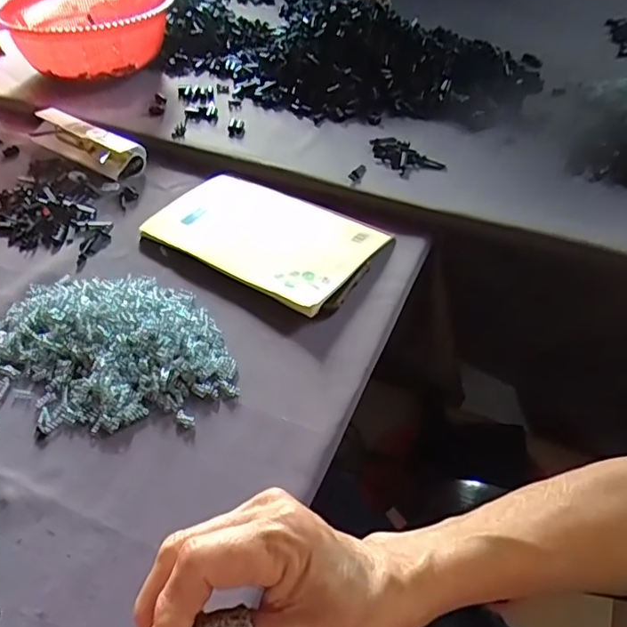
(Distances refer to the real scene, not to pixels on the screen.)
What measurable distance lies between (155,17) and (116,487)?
2.201 feet

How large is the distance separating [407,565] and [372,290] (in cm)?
27.3

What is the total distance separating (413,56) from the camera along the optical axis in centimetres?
75.4

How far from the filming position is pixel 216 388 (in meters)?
0.416

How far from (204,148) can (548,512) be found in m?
0.517

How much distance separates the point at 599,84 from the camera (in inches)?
30.56

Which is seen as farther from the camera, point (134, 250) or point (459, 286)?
point (459, 286)

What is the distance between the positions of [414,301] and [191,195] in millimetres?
292

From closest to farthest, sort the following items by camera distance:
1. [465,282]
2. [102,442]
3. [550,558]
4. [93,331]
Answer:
1. [550,558]
2. [102,442]
3. [93,331]
4. [465,282]

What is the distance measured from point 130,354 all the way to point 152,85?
1.701ft

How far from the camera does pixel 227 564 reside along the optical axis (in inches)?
8.40

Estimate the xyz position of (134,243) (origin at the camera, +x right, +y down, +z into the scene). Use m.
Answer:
(-0.176, -0.069, 0.544)

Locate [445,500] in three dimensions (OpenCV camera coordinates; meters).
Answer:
(0.168, 0.238, 0.723)

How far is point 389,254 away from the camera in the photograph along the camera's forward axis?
0.535 m

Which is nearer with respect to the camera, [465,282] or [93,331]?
[93,331]

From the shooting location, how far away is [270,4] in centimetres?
104.2

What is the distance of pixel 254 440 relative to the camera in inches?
15.42

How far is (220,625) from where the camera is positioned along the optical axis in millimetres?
222

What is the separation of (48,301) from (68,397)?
97 mm

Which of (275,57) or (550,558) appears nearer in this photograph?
(550,558)

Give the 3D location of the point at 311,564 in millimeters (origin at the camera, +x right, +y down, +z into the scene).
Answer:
(-1, 99, 224)

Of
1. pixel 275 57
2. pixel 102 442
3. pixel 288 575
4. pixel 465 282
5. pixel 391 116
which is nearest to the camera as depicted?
pixel 288 575

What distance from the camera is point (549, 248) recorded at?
53.9cm
